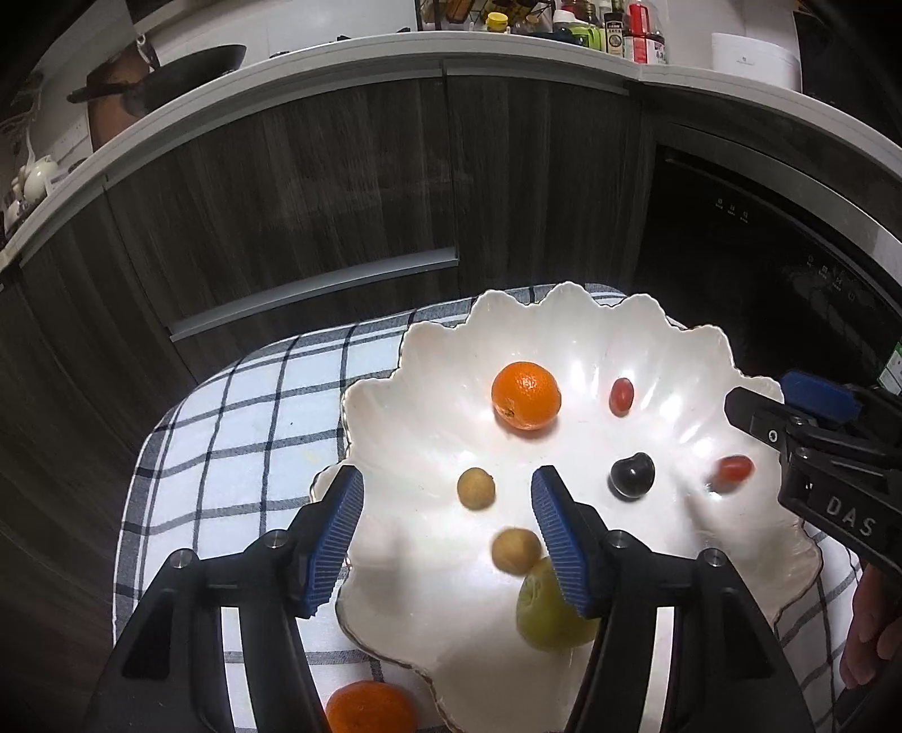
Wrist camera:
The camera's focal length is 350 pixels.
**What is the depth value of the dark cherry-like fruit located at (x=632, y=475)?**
17.8 cm

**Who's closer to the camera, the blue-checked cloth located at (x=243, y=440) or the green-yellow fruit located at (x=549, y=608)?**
The green-yellow fruit

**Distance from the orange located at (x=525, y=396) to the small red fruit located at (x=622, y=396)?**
8.2 cm

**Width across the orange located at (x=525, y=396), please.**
4.5 cm

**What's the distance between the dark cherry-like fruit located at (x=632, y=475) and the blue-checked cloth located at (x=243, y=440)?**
28.5 cm

